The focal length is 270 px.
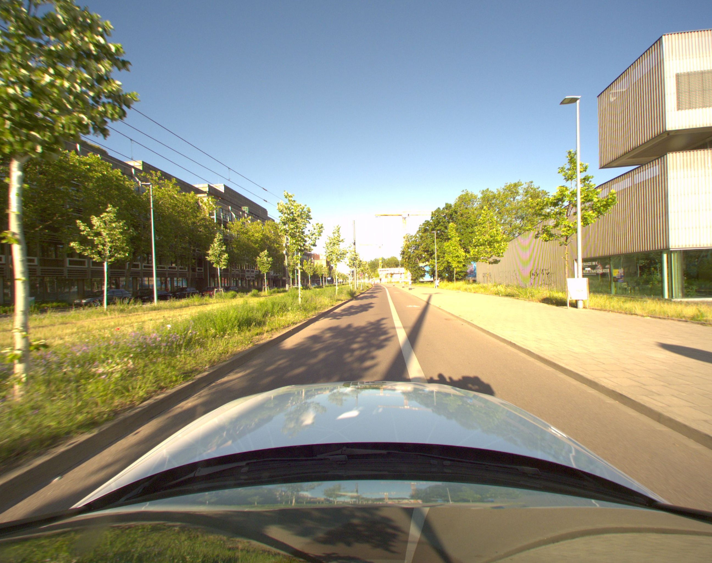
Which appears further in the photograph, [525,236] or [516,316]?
[525,236]

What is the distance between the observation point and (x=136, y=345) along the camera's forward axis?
4602 millimetres

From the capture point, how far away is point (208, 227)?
144 feet

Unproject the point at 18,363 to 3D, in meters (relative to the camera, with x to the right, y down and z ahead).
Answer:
(-4.74, 1.14, 3.68)

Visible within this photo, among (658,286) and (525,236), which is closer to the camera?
(658,286)

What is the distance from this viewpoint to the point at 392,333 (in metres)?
7.90

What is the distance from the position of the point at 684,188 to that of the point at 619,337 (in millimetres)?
14226

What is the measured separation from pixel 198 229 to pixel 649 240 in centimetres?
5495

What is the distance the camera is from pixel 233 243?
165 feet

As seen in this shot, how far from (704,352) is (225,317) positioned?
10020mm

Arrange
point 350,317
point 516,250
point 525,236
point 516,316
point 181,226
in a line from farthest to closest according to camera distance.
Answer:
point 181,226 > point 516,250 > point 525,236 > point 350,317 > point 516,316

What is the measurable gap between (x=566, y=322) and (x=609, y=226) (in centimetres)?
1476

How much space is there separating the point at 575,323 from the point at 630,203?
13978mm

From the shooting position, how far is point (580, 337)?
6227mm

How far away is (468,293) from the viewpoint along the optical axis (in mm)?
23322

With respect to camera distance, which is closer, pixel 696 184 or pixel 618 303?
pixel 618 303

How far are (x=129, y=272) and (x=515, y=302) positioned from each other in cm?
4428

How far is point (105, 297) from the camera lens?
1442cm

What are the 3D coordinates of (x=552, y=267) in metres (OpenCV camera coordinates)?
(17.64, -1.11, 24.56)

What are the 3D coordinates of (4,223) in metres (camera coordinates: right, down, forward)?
(-34.13, -5.30, 25.51)

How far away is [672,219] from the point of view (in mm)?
13630

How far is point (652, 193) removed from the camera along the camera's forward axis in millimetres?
14480

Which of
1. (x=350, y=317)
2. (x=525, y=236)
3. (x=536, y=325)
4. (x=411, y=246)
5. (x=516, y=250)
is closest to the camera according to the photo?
(x=536, y=325)
